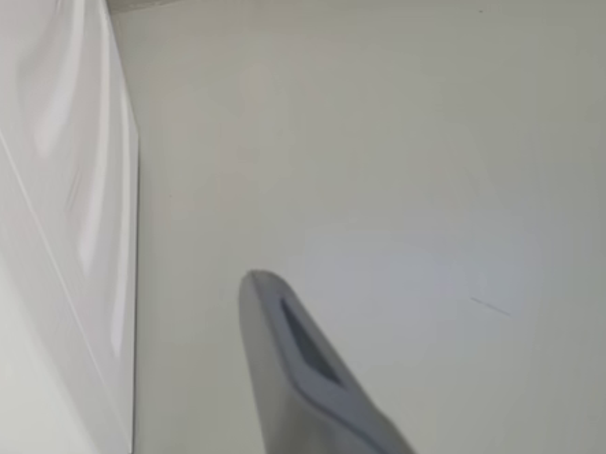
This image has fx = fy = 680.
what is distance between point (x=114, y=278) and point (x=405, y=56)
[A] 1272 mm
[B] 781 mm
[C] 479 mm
C
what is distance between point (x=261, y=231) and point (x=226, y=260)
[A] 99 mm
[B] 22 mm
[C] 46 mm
C
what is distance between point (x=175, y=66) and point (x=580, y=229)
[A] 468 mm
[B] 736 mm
A
